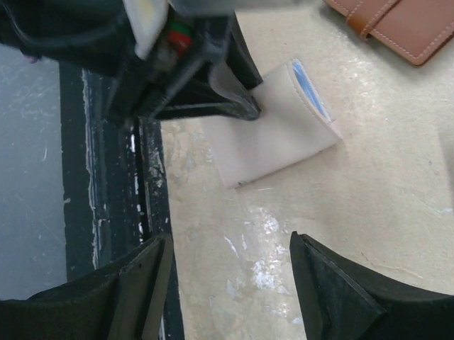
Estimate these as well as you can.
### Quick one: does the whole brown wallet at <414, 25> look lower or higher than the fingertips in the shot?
Higher

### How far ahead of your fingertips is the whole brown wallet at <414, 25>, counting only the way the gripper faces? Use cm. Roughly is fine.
13cm

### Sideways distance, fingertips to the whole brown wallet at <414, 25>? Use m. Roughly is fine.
Right 0.12m

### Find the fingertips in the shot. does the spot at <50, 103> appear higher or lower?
Higher

